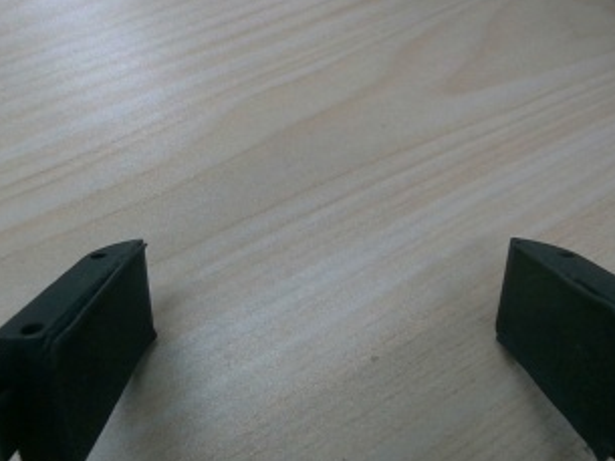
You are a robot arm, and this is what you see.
**Question:** What's the z-distance of the point at (228,254) from the camera?
a) 11 cm
b) 7 cm
c) 19 cm
**Answer:** a)

**Question:** What depth does the camera see the point at (535,13) at?
a) 9 cm
b) 17 cm
c) 5 cm
d) 29 cm
**Answer:** b)

**Question:** How far from the camera would you say the point at (486,218) is?
a) 4 cm
b) 7 cm
c) 22 cm
d) 12 cm
**Answer:** d)

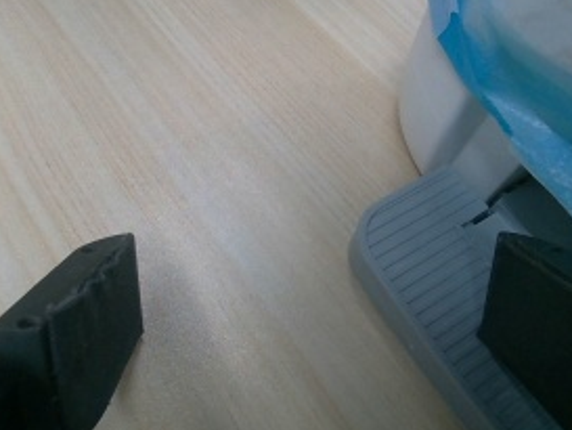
**Question:** What's the z-distance of the point at (506,424) from the camera?
a) 4 cm
b) 8 cm
**Answer:** b)

**Question:** What depth does the camera see the point at (212,267) at?
a) 7 cm
b) 12 cm
c) 4 cm
d) 19 cm
**Answer:** b)

**Question:** How far from the camera would you say the point at (227,99) is?
a) 23 cm
b) 15 cm
**Answer:** b)

